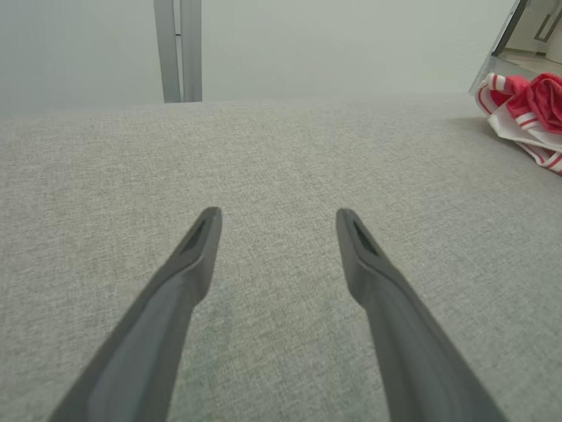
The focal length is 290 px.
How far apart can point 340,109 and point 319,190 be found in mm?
185

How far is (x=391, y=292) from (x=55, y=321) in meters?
0.126

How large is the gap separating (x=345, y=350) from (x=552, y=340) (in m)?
0.115

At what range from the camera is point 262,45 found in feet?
1.939

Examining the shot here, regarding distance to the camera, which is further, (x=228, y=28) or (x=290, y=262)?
(x=228, y=28)

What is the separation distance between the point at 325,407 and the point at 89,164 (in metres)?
0.195

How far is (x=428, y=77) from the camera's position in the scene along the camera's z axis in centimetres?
87.7

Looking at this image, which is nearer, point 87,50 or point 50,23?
point 50,23

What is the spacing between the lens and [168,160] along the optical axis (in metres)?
0.201

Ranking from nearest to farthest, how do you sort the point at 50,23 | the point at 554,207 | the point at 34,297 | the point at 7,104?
the point at 34,297 < the point at 554,207 < the point at 50,23 < the point at 7,104

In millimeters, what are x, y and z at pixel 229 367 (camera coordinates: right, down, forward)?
(-20, 60, 111)

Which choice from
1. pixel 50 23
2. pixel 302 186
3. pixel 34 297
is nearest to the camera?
pixel 34 297

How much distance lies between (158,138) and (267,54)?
47.9cm

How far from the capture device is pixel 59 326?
110mm

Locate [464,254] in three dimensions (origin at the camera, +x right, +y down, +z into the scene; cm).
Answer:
(11.2, 2.7, 17.8)

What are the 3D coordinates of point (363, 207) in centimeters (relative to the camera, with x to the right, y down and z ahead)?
(5.5, -0.3, 19.5)

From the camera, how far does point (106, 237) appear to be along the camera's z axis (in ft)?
0.470

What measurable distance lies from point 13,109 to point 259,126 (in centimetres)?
50.2

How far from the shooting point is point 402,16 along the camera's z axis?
27.45 inches

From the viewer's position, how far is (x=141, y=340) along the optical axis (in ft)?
0.202

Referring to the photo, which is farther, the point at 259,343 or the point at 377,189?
the point at 377,189

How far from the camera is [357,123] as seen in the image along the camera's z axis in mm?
309

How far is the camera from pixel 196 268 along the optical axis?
0.081 m
